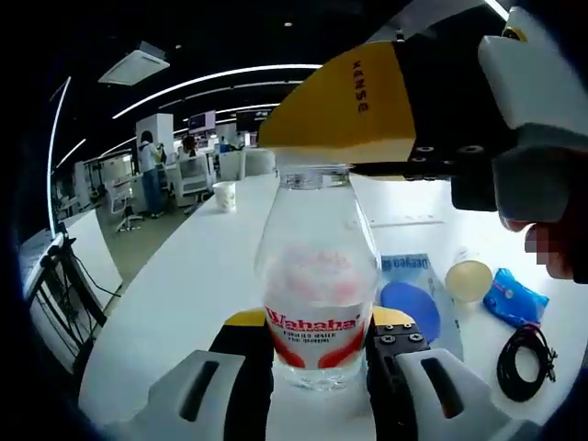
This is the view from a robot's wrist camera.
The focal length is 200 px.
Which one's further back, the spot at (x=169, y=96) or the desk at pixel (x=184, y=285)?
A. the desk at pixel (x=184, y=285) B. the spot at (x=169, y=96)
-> B.
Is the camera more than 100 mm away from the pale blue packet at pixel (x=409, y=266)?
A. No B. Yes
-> B.
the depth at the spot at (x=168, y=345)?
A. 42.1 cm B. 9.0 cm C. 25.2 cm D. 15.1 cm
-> D.
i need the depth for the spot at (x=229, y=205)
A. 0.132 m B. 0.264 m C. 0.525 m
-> C.
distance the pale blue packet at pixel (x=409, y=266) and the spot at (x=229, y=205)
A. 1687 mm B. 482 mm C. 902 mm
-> B.
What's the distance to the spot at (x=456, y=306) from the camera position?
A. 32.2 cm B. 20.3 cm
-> B.
